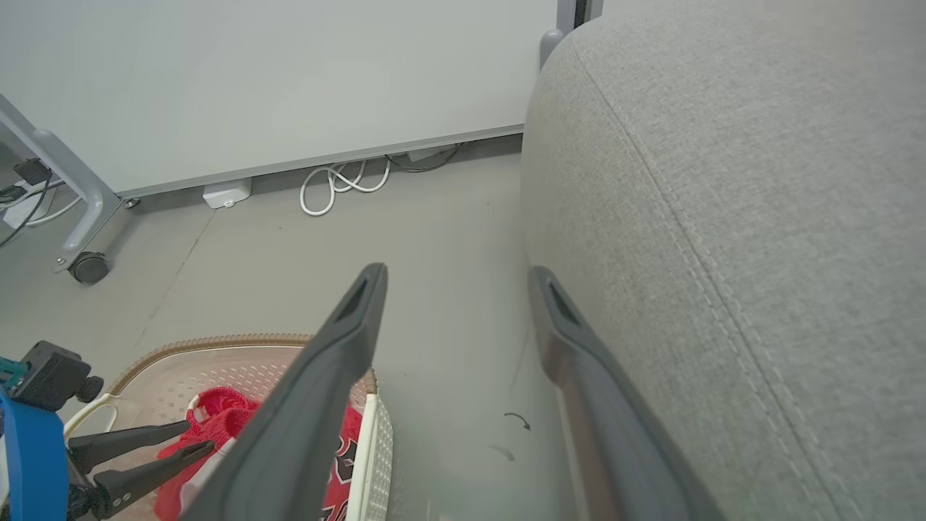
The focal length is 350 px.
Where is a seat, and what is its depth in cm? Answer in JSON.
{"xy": [724, 217], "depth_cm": 14.8}
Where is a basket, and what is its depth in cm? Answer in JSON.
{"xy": [217, 343], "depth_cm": 35.9}
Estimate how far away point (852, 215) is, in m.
0.125
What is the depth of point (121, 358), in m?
0.552
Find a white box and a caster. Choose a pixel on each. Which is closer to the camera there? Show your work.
White box: pixel (226, 195), depth ≈ 76.8 cm
Caster: pixel (87, 268), depth ≈ 65.6 cm
Depths: 65.6 < 76.8
Closer to the camera: caster
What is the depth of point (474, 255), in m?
0.596
